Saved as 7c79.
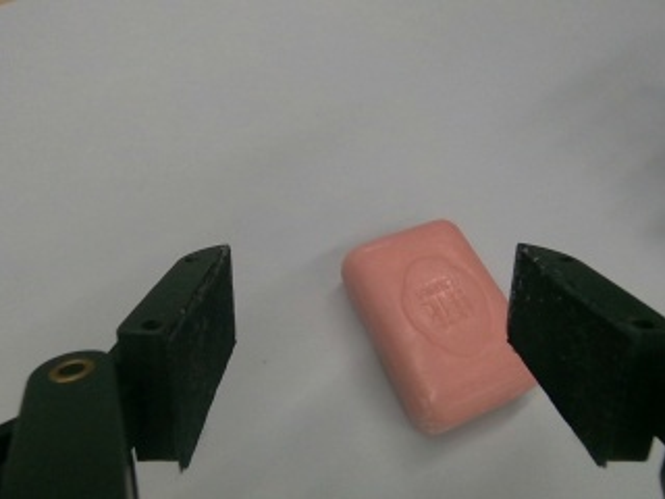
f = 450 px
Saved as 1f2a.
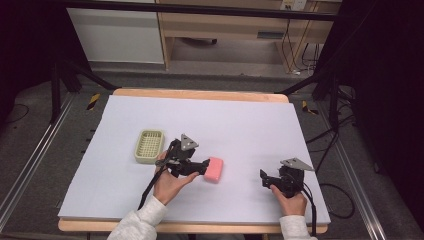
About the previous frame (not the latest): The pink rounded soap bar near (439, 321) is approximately 5.3 cm in width.
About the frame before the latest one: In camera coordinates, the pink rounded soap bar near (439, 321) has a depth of 16.7 cm.
